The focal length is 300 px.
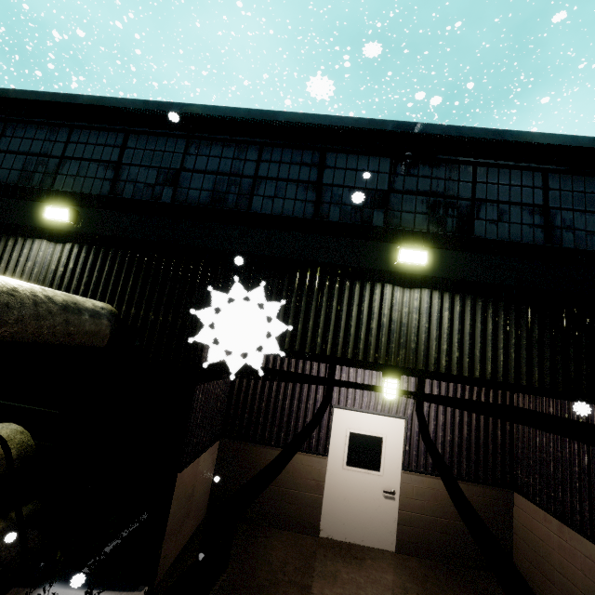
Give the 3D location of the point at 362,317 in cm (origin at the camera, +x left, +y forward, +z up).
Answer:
(-103, 473, -32)

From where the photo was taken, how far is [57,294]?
3883 millimetres

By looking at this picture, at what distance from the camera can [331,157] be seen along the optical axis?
18.1 feet

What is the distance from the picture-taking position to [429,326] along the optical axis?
15.3 ft

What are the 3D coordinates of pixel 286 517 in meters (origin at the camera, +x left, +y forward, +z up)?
(0.22, 6.00, -4.44)

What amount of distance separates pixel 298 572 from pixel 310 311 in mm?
4271

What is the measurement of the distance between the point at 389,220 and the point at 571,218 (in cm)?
303

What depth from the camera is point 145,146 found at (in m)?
5.79

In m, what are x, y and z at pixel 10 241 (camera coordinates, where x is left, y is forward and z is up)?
(5.17, 5.37, 1.01)

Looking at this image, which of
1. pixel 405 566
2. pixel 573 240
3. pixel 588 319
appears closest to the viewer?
pixel 588 319

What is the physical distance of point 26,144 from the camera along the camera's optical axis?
5949 millimetres

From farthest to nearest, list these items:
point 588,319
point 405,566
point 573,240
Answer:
point 405,566 → point 573,240 → point 588,319

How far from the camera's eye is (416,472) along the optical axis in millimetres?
5984

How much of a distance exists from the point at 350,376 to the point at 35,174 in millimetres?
7520

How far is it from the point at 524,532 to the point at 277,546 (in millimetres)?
4539

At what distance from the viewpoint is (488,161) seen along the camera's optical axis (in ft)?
17.1

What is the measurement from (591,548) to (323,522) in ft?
13.6

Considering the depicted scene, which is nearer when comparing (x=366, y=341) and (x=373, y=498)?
(x=366, y=341)

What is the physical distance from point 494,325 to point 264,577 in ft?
17.4

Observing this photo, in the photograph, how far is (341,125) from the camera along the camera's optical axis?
17.5ft

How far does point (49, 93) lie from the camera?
5797 mm

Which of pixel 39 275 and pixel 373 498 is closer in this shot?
pixel 39 275

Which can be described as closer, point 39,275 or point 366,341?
point 366,341
